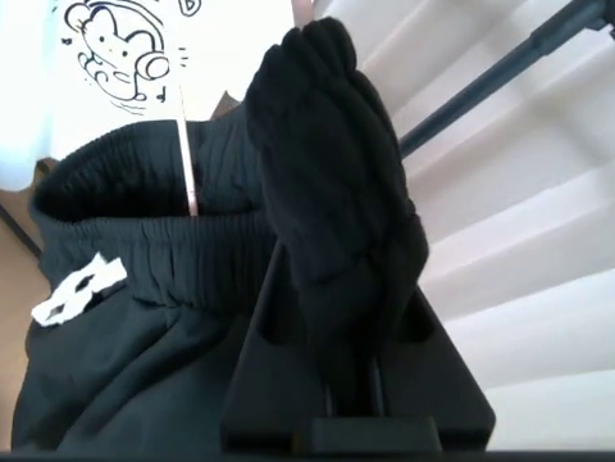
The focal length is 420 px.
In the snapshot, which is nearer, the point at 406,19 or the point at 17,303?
the point at 406,19

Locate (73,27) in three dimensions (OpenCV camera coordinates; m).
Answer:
(-0.337, -0.293, 0.583)

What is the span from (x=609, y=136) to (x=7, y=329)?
124.8cm

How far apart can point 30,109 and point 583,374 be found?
42.93 inches

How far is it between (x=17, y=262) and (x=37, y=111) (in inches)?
20.60

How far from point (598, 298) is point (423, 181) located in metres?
0.34

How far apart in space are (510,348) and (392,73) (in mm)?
582

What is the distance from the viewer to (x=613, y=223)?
61.0 cm

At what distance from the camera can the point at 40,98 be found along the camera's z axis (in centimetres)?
67.4

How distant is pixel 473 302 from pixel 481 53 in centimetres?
47.2

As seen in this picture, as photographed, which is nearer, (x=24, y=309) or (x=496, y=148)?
(x=496, y=148)

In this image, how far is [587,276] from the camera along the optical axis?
67.0 centimetres

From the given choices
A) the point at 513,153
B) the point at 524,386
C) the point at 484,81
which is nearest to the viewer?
the point at 484,81

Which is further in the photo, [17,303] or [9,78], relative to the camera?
[17,303]

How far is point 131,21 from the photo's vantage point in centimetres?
56.0

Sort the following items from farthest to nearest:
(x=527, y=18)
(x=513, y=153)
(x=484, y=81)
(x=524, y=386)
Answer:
(x=524, y=386) → (x=513, y=153) → (x=527, y=18) → (x=484, y=81)

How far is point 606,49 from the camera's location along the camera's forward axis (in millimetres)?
514

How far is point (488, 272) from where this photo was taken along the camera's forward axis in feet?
2.54

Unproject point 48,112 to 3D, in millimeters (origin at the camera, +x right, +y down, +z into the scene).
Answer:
(-461, -211, 718)

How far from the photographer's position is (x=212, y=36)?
0.60m

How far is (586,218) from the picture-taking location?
62.7 centimetres

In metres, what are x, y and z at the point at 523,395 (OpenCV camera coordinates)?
(0.458, 0.349, 0.879)

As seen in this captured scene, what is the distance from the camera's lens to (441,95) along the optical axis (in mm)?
624
